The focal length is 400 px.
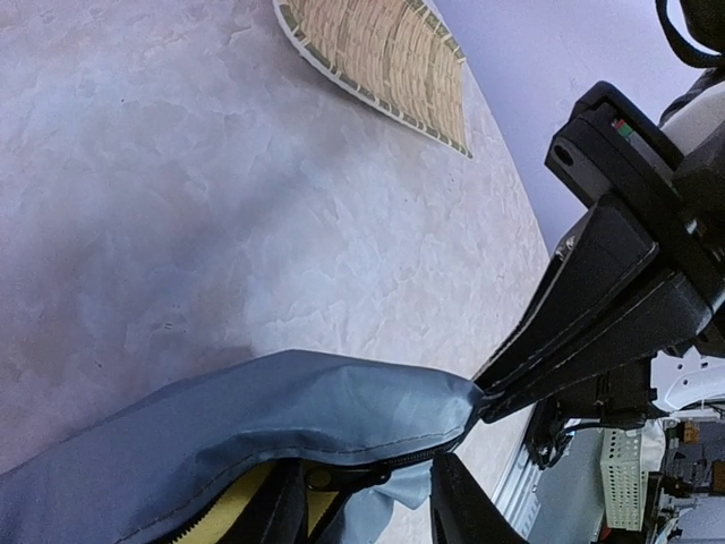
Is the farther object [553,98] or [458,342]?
[553,98]

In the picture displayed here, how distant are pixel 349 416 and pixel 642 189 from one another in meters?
0.096

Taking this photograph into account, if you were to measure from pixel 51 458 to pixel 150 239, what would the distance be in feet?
0.343

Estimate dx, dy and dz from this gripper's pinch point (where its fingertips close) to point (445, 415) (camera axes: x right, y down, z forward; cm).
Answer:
(2.1, -1.1, 1.1)

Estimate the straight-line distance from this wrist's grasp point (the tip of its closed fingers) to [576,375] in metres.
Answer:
0.066

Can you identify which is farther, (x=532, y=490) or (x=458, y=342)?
(x=532, y=490)

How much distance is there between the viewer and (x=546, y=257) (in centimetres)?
50.8

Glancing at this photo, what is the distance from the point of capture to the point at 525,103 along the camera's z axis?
0.474 metres

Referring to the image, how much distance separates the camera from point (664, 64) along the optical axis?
0.343 metres

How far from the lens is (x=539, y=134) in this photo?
1.608ft

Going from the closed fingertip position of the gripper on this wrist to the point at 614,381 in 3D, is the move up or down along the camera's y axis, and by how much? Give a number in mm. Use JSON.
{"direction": "down", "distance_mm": 72}

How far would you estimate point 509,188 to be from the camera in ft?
1.471

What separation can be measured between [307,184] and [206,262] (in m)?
0.081

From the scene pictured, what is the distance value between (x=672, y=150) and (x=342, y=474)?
0.397 feet

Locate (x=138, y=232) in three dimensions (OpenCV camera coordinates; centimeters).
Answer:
(-10.1, -1.8, 15.9)

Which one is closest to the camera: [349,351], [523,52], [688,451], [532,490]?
[349,351]

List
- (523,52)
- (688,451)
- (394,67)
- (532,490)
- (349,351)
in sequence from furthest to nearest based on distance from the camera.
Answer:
(688,451) > (523,52) > (532,490) > (394,67) > (349,351)

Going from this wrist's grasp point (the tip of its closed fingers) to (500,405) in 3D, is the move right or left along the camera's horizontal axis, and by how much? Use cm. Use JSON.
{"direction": "right", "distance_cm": 4.4}

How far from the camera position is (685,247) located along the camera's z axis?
8.1 centimetres

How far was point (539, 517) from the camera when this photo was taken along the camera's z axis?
16.12 inches

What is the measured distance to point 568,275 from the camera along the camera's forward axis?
3.95 inches

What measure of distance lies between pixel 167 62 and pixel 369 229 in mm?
164

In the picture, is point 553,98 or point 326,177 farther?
point 553,98

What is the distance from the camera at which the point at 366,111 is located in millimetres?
281

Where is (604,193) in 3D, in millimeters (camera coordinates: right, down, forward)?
(68, -22, 97)

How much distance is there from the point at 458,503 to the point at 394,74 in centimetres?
30.8

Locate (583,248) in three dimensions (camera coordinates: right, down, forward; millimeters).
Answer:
(59, -6, 97)
